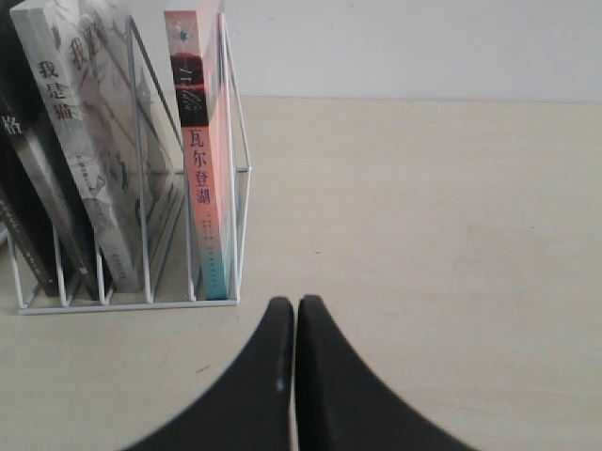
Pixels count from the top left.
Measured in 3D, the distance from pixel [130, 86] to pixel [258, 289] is 18.6 centimetres.
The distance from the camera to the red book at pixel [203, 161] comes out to 28.3 centimetres.
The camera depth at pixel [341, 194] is 46.9 centimetres.
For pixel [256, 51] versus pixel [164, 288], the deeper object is pixel [256, 51].
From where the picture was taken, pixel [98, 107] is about 29.9 centimetres away.
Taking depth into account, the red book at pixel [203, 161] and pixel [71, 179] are 10.2 centimetres apart.
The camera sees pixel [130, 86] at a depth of 35.9 centimetres.
